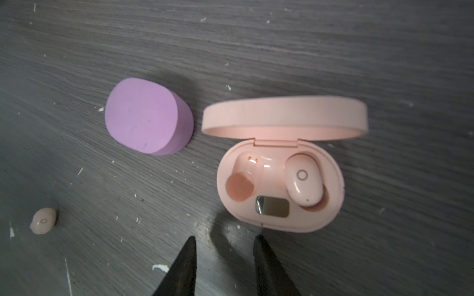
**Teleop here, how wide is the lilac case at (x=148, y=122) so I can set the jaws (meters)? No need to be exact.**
0.04

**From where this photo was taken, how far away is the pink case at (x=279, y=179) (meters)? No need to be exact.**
0.08

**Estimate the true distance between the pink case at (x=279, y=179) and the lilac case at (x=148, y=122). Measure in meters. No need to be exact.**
0.08

